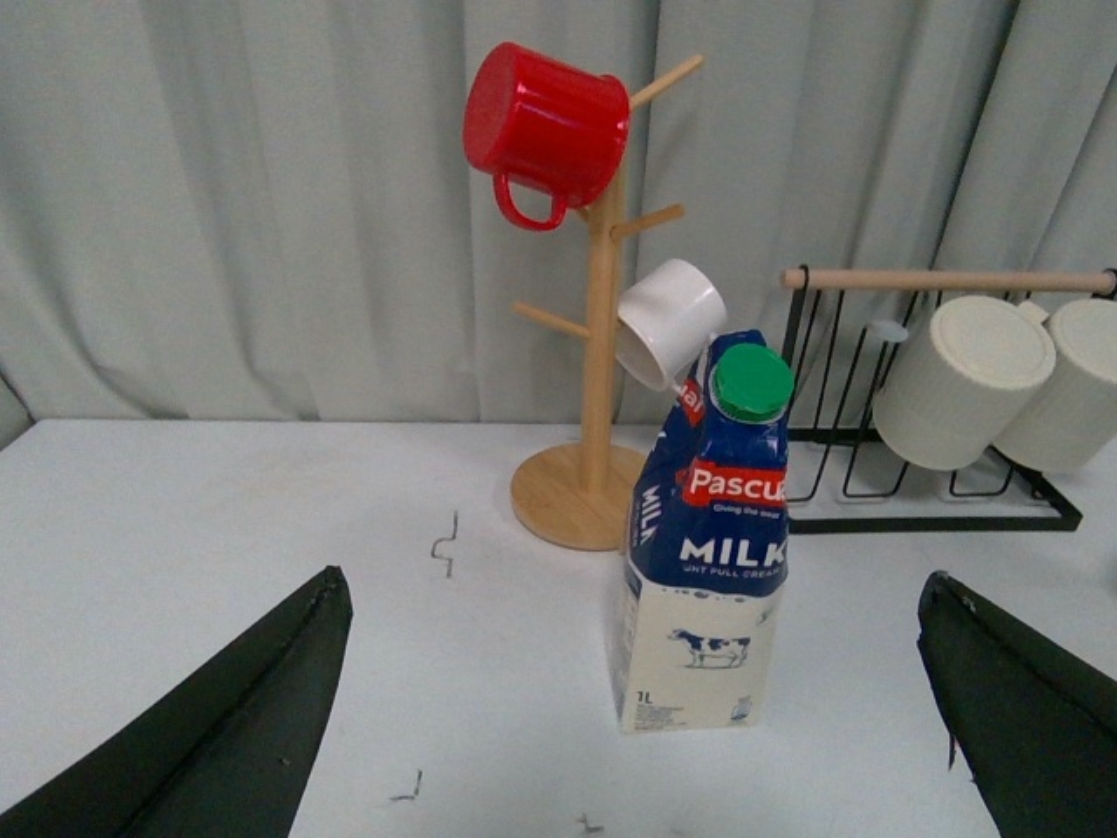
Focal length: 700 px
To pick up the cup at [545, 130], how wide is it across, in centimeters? 8.9 centimeters
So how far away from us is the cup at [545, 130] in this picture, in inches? 13.9 inches
